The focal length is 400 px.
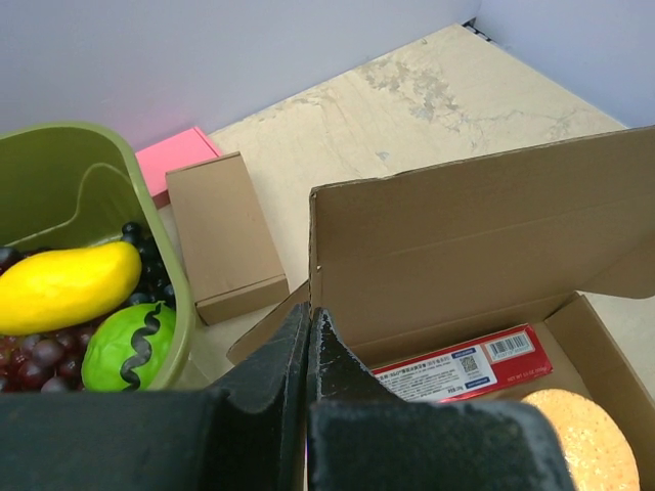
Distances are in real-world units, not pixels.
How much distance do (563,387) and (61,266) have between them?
45.5cm

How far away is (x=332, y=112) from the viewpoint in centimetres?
59.5

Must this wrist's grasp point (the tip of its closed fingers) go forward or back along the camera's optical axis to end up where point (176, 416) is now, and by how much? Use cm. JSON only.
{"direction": "back", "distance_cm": 11.6}

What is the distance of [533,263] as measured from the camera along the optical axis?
259 mm

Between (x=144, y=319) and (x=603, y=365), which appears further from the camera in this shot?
(x=603, y=365)

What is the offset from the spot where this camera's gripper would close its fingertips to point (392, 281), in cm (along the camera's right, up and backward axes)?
(4.1, 0.6, -7.7)

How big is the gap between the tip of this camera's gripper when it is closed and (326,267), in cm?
4.5

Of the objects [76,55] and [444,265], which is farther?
[76,55]

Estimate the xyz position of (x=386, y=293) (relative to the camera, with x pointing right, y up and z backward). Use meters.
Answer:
(0.031, -0.026, -0.238)

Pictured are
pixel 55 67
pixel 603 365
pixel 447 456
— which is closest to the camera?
pixel 447 456

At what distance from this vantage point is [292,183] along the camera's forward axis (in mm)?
521

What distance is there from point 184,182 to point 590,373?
46.0 cm

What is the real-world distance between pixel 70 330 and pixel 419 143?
0.467 m

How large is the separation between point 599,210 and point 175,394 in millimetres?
237

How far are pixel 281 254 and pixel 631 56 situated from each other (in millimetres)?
591

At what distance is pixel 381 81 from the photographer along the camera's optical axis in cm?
63.7

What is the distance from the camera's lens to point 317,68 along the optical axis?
23.97 inches

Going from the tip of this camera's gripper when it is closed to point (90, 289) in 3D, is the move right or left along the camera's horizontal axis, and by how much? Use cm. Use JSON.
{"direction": "left", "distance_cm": 18.6}

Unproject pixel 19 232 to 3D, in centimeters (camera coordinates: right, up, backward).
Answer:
(-30.7, 1.6, -38.5)

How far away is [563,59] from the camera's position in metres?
0.664

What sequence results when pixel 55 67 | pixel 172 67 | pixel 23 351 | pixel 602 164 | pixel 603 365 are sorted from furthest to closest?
1. pixel 172 67
2. pixel 55 67
3. pixel 603 365
4. pixel 23 351
5. pixel 602 164

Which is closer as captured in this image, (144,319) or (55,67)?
(144,319)

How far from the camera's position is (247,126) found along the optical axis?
1.890 ft

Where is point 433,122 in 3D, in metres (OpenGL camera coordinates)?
(0.147, 0.187, -0.588)

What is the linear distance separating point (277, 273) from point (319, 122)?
286 mm

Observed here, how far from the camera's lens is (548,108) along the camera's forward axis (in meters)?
0.610

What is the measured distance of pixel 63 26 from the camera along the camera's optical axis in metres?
0.380
